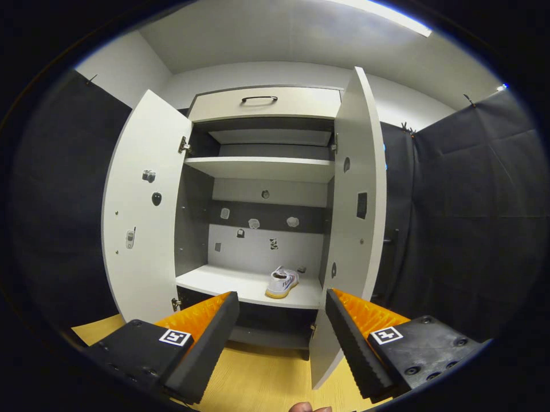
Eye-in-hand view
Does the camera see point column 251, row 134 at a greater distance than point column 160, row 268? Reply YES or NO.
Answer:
YES
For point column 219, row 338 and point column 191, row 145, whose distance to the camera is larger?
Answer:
point column 191, row 145
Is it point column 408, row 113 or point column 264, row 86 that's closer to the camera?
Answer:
point column 264, row 86
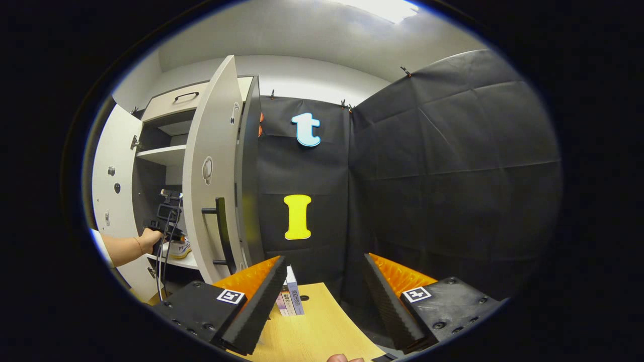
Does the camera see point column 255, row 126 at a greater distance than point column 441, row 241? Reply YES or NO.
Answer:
YES
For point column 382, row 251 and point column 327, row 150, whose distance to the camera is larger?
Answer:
point column 327, row 150
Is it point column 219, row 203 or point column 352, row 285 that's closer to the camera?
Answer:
point column 219, row 203
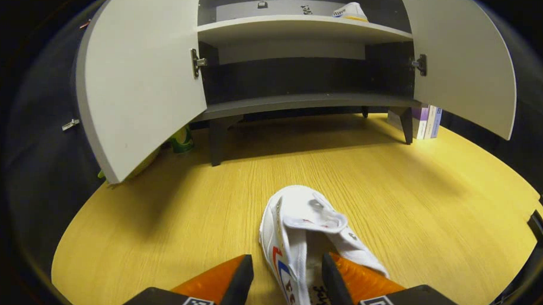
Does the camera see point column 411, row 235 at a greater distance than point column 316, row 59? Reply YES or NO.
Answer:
NO
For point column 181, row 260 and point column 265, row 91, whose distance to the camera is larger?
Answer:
point column 265, row 91
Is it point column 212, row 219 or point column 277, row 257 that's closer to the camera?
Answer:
point column 277, row 257
